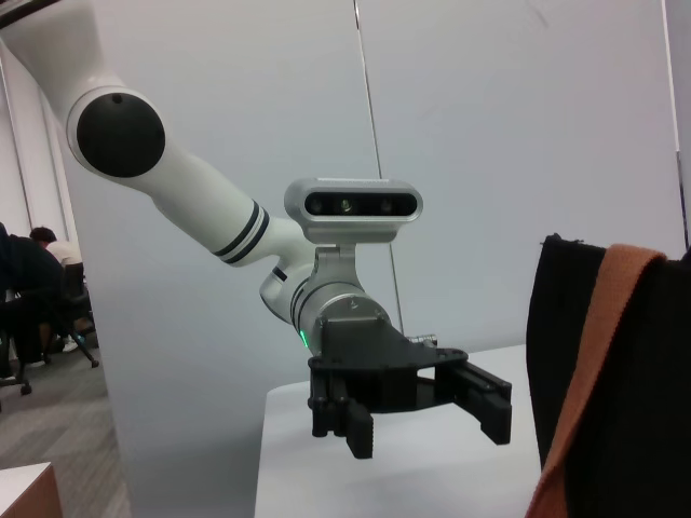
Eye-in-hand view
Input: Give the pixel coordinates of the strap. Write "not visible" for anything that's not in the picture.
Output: column 592, row 357
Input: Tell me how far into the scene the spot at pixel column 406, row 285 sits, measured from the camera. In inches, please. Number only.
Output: 35.7
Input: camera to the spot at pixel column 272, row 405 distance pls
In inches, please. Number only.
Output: 31.4
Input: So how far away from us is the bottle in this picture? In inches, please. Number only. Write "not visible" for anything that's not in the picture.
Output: not visible
